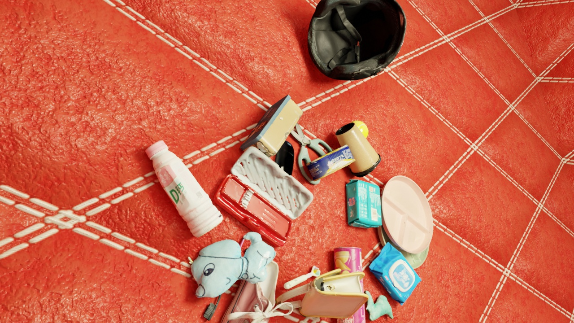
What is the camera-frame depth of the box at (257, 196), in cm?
91.8
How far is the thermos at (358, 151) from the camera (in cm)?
112.9
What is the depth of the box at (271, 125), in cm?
97.6
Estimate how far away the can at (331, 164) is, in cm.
104.8
